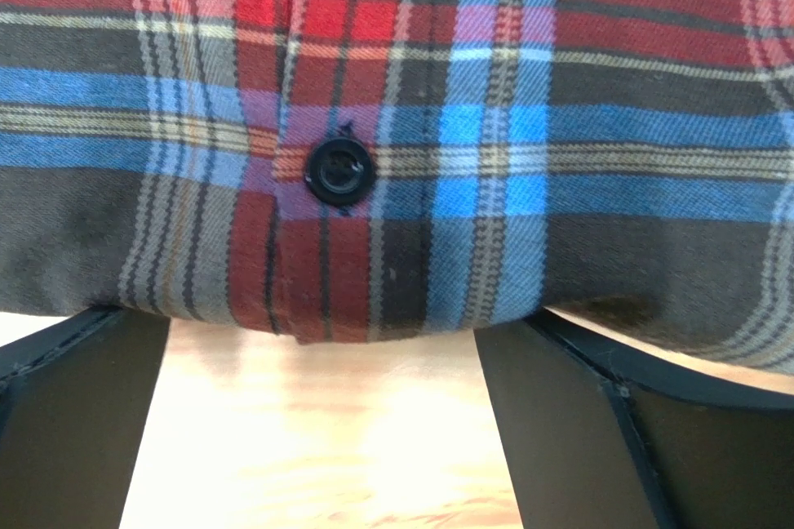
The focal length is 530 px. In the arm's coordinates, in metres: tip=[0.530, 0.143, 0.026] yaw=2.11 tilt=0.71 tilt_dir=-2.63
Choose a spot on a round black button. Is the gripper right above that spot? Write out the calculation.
Round black button: pixel (339, 171)
Going straight down, the gripper lands at: (320, 293)
Gap right in the image ≈ 0.004 m
Gap up in the image ≈ 0.037 m
Image right, in the arm's axes = (cos(yaw), sin(yaw)) = (cos(2.11), sin(2.11)) = (-0.513, 0.858)
Image up, in the arm's axes = (-sin(yaw), cos(yaw)) = (-0.858, -0.513)
Move = gap right × image right + gap up × image up = 0.004 × (-0.513, 0.858) + 0.037 × (-0.858, -0.513) = (-0.034, -0.016) m
New position = tip + move = (0.530, 0.143) + (-0.034, -0.016) = (0.496, 0.127) m
Distance to move = √((-0.034)² + (-0.016)²) = 0.038 m
Lined up (within 0.02 m)? 0.038 ≥ 0.02, so no
